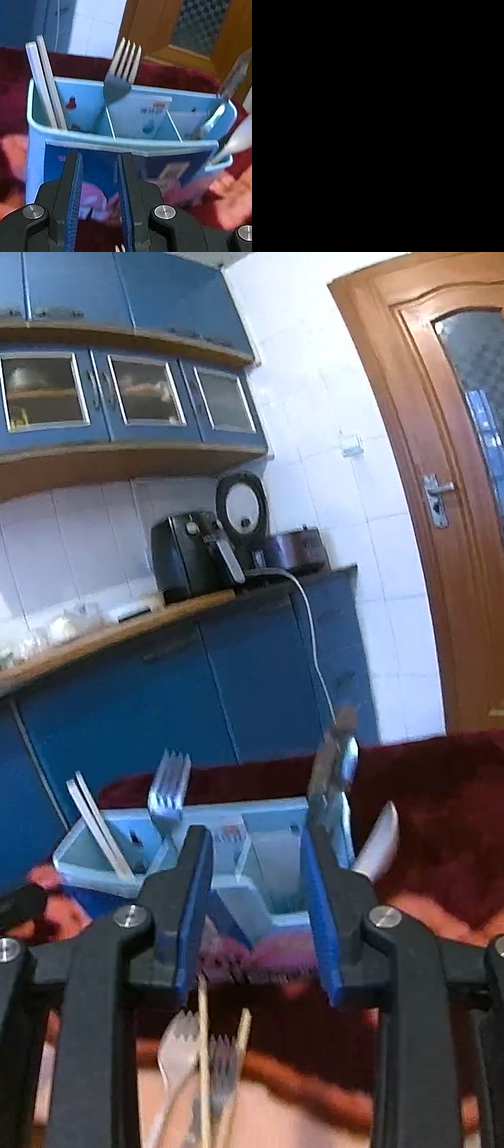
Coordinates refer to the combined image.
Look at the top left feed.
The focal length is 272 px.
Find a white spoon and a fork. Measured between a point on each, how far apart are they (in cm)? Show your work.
White spoon: at (249, 131), depth ≈ 23.9 cm
Fork: at (121, 70), depth ≈ 22.6 cm
Difference in the image plane ≈ 14.2 cm
Depth difference = 23.9 - 22.6 = 1.3 cm
Total distance = √(difference in the image plane² + depth difference²) = √(14.2² + 1.3²) = 14.3 cm
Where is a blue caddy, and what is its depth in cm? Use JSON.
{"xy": [108, 140], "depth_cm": 17.2}
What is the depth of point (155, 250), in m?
0.065
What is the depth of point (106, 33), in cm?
160.7
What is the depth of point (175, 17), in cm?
142.3
